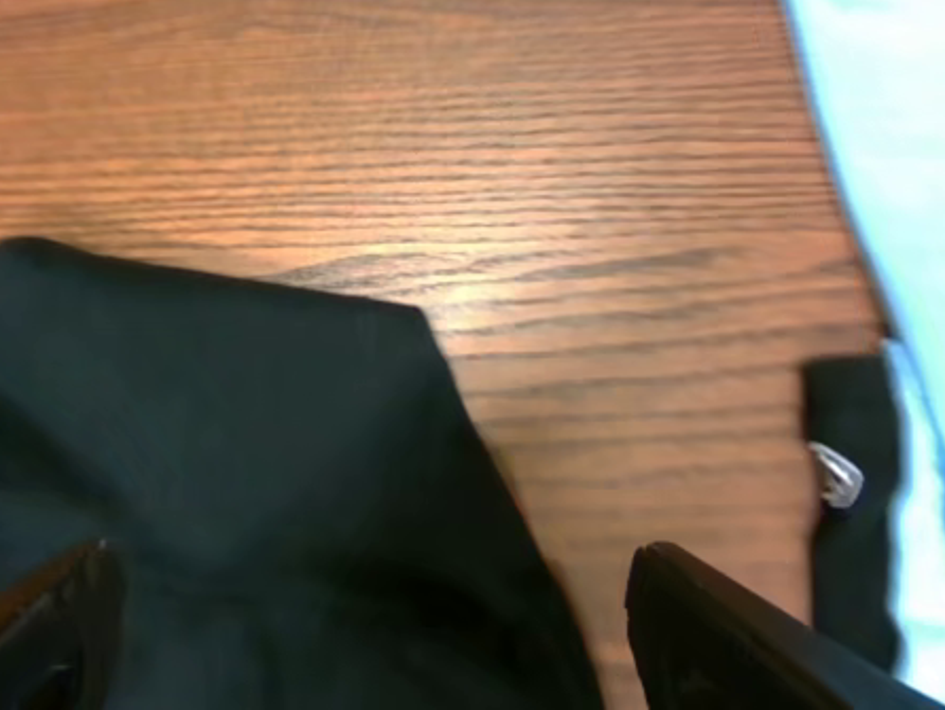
(1) On which side should I place a label so it sits over the black fabric @ <848, 393>, right or left?
Solution: right
(2) Does dragging the black cloth @ <217, 420> leftward take it away from the middle of the image?
Solution: yes
(3) As a diptych made by cutting this image in two, which panel omits the part of the black fabric @ <848, 393>, right or left?
Solution: left
